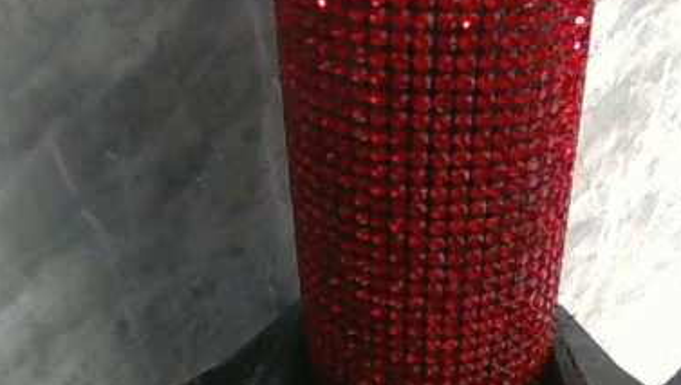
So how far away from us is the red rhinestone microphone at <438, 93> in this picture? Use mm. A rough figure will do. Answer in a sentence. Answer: Along the camera's viewing axis, the red rhinestone microphone at <438, 93> is 83mm out.
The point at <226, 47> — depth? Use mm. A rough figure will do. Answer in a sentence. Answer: The estimated depth of the point at <226, 47> from the camera is 119mm.
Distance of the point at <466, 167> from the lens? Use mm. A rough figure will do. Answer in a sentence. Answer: Measured from the camera, the point at <466, 167> is 87mm away.
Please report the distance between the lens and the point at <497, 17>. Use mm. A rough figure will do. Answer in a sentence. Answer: The range from the camera to the point at <497, 17> is 80mm.
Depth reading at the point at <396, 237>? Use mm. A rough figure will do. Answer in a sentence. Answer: The depth of the point at <396, 237> is 92mm.
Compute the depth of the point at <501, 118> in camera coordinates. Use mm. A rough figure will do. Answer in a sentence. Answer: The estimated depth of the point at <501, 118> from the camera is 85mm.
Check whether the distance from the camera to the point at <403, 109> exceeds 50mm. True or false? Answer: true
